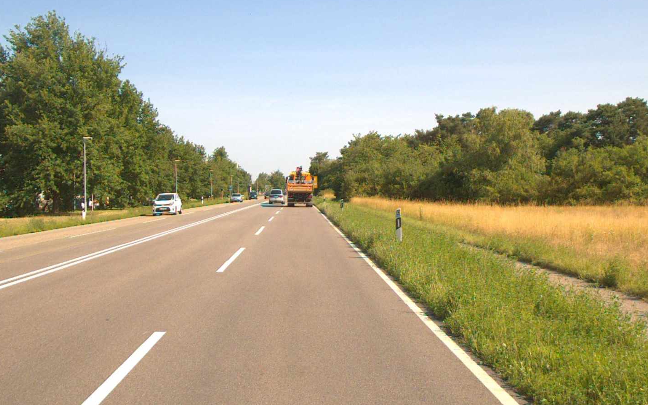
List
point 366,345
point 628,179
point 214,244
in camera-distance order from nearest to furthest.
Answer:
point 366,345 < point 214,244 < point 628,179

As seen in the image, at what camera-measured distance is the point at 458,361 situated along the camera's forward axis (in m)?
6.85

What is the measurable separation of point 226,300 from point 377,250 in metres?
7.34

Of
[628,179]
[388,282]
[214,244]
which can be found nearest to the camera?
[388,282]

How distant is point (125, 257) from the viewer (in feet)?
55.2

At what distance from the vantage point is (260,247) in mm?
20429

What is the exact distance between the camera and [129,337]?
770 cm

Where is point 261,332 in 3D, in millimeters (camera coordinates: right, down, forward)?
(-688, 1372, 8151)

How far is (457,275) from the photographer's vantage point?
37.4 ft

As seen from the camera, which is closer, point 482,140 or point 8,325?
point 8,325

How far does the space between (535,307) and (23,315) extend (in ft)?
20.1

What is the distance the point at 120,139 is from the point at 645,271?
55.1 m

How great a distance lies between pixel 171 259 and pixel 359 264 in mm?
4273

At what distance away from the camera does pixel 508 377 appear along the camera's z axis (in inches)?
250

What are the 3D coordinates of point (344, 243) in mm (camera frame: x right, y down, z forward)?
(607, 1189, 22331)

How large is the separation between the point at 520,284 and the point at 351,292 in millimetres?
2572

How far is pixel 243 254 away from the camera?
59.3ft

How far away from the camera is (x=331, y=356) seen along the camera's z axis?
22.9 ft

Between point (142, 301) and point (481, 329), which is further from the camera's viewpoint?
point (142, 301)

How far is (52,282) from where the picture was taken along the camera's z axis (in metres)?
12.2

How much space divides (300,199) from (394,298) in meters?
61.0

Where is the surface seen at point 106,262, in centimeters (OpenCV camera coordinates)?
(-462, 122, 1557)

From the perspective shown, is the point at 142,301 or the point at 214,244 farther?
the point at 214,244
